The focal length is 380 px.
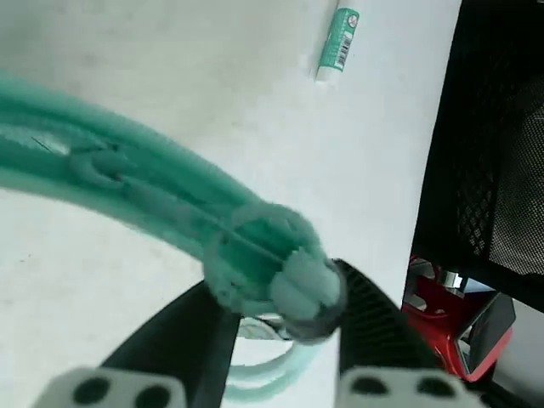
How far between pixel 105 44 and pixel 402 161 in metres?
0.354

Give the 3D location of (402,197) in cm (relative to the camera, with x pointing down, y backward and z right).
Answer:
(0.0, -49.4, 17.3)

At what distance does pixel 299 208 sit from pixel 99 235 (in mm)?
191

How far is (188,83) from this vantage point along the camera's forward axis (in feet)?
0.971

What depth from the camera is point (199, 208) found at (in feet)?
0.373

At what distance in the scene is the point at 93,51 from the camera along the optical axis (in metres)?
0.253

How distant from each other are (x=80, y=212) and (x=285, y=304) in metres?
0.216

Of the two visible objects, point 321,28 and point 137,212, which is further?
point 321,28

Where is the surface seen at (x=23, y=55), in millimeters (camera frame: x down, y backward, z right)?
(-86, -232, -147)

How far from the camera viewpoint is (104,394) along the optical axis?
7.1 cm

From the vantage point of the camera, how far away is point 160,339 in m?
0.094

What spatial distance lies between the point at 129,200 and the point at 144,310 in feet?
0.785

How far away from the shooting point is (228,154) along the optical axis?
13.02 inches

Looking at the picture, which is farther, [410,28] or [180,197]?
[410,28]

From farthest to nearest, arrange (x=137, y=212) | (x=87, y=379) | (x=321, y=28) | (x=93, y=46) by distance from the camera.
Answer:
(x=321, y=28)
(x=93, y=46)
(x=137, y=212)
(x=87, y=379)

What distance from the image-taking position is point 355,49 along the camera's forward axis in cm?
38.6

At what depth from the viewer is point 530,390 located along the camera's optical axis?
6.040 feet

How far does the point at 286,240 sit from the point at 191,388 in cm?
4.9

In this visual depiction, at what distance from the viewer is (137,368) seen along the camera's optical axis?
8.3cm

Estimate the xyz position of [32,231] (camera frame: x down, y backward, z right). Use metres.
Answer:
(0.023, -0.260, -0.157)

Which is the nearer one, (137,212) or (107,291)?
(137,212)

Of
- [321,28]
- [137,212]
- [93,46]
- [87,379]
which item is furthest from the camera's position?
[321,28]

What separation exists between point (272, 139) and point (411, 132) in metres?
0.211
